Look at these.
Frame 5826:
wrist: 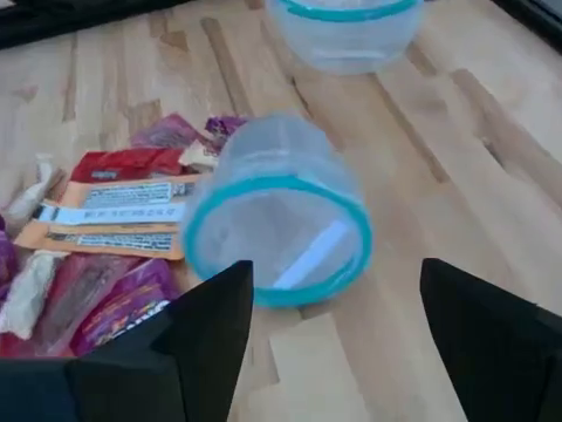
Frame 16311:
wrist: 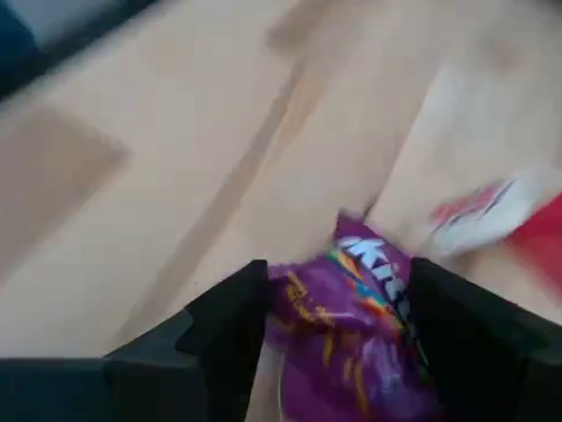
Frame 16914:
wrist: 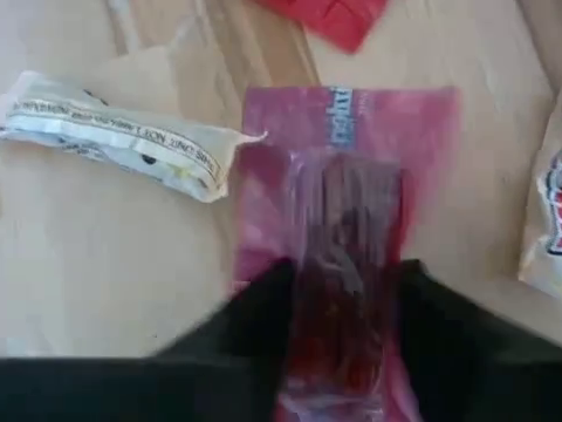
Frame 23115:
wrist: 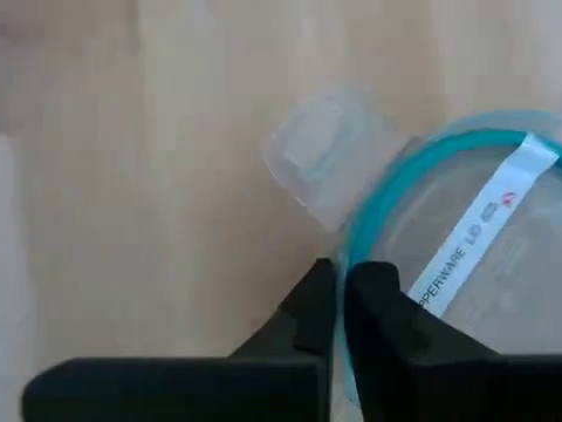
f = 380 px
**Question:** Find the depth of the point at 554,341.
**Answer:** About 0.111 m from the camera.

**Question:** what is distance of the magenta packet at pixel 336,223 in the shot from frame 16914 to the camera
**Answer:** Estimated at 0.093 m.

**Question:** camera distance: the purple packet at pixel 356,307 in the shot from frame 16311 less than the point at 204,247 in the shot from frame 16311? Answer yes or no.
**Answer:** yes

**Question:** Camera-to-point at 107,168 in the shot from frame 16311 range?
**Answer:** Its depth is about 0.136 m.

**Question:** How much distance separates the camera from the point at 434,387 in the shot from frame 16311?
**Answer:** 0.087 m from the camera.

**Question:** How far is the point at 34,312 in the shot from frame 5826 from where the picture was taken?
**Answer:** 0.269 m, roughly.

